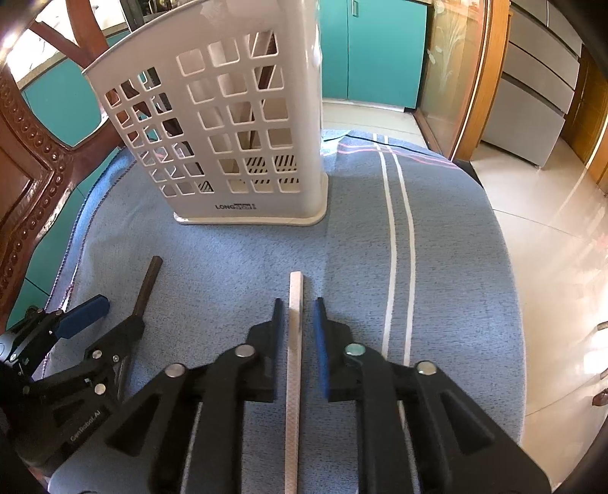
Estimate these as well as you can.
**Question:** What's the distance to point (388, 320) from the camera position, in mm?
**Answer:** 120 mm from the camera.

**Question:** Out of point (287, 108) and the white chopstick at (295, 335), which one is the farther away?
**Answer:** The white chopstick at (295, 335) lies farther out.

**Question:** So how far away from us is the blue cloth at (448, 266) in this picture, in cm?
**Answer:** 12.9 cm or so.

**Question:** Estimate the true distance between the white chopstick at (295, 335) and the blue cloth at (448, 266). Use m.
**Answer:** 0.104 m or so.

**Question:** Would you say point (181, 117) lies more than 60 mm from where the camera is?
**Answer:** Yes

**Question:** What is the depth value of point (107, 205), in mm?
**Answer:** Close to 185 mm.

